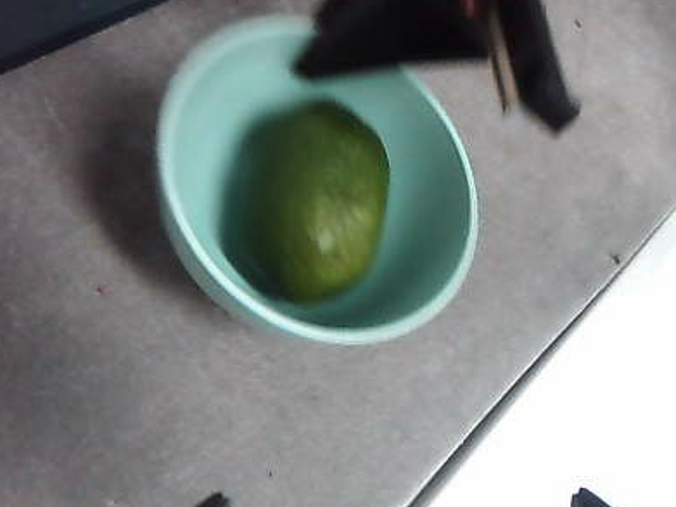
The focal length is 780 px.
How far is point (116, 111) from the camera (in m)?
0.327
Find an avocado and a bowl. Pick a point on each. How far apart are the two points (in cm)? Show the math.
Avocado: at (317, 198), depth ≈ 29.5 cm
Bowl: at (424, 282), depth ≈ 31.9 cm
Offset across the image ≈ 5.1 cm
Depth offset = 31.9 - 29.5 = 2.4 cm
Distance = √(offset across the image² + depth offset²) = √(5.1² + 2.4²) = 5.6 cm
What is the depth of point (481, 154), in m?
0.423
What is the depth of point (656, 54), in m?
0.530
